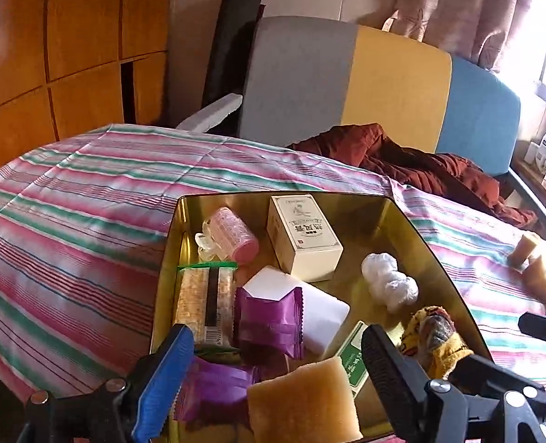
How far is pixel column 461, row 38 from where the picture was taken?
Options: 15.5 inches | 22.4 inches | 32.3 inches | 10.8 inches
32.3 inches
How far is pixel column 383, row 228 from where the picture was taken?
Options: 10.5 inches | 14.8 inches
14.8 inches
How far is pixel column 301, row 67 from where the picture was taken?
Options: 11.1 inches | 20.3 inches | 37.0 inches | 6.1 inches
37.0 inches
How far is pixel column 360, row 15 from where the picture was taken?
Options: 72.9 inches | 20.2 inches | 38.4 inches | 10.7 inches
38.4 inches
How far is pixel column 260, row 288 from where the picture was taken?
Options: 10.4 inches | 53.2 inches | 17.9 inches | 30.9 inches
10.4 inches
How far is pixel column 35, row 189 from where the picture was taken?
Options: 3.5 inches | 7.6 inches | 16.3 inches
16.3 inches
